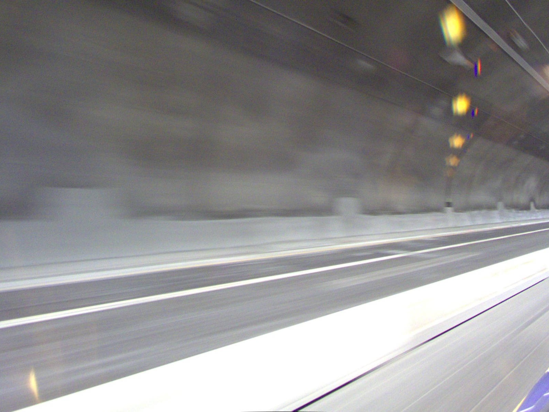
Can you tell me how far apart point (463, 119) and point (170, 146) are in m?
15.1

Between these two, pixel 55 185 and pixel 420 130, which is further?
pixel 420 130

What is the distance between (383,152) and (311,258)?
8.17 meters

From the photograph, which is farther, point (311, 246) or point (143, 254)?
point (311, 246)

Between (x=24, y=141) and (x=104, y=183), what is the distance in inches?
70.2

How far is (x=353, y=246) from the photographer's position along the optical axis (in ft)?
38.3

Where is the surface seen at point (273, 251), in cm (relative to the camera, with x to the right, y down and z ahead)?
(0, 129, 997)

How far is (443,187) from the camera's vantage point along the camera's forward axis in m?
20.0

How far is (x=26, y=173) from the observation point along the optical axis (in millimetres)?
7610

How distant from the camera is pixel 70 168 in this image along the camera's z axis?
8090 mm

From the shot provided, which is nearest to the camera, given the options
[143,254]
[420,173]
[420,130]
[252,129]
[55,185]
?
[55,185]

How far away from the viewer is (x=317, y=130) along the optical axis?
12450 mm

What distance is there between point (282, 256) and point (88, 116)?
19.1 feet

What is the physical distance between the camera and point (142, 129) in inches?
350

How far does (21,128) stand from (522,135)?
26880 millimetres

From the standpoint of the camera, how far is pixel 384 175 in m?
16.0

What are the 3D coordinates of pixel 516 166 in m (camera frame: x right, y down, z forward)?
(19.23, -3.06, 26.48)

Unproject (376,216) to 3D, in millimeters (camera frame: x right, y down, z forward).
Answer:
(4709, 462, 15607)

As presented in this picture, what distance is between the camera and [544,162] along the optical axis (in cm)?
3001

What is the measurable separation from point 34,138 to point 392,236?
12.5 metres

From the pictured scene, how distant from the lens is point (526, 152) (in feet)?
84.0

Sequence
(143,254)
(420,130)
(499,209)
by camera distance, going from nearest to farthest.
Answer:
(143,254) < (420,130) < (499,209)

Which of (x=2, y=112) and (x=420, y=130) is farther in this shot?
(x=420, y=130)
